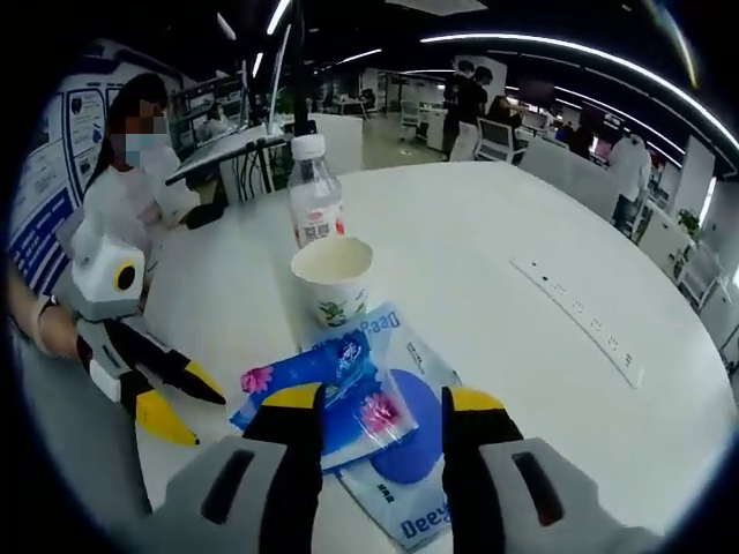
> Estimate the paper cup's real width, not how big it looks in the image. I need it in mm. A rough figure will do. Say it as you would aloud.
sixty-three millimetres
